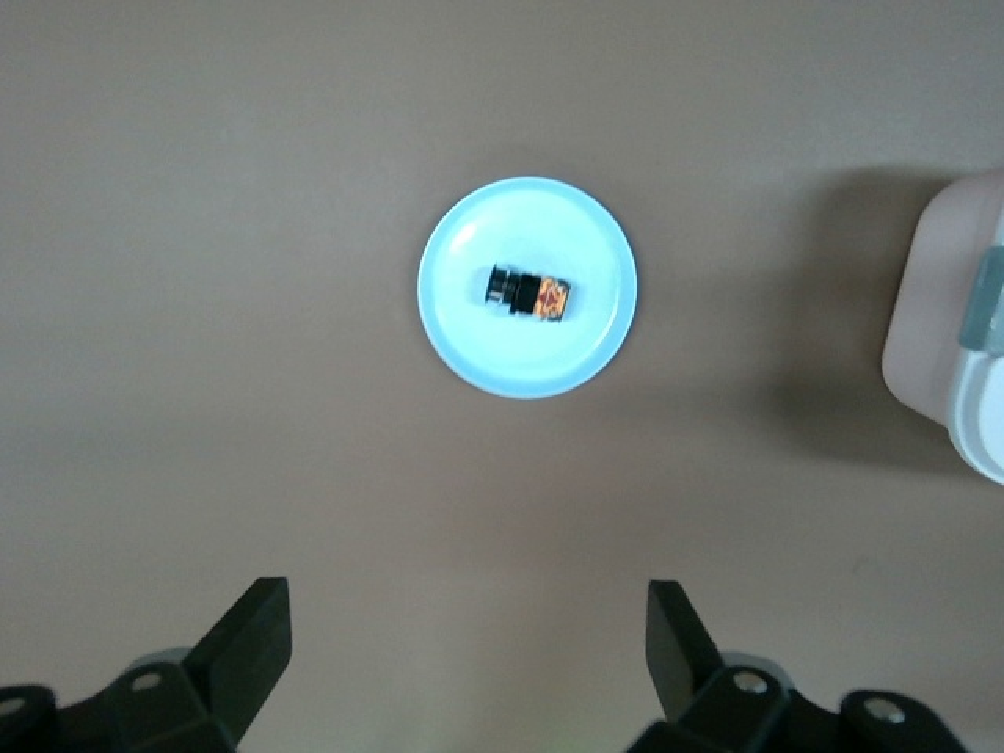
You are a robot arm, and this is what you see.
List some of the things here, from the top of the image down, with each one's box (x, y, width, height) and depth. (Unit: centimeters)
- white plastic container: [883, 169, 121, 316], 42.5 cm
- light blue plate: [417, 177, 220, 221], 51.3 cm
- small black bottle: [485, 265, 86, 57], 50.3 cm

